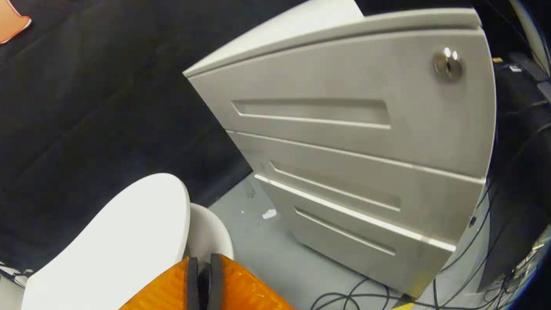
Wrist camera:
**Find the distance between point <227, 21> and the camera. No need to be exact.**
It's 108 cm away.

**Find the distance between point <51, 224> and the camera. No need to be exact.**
It's 79 cm away.

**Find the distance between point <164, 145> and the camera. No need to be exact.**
It's 107 cm away.

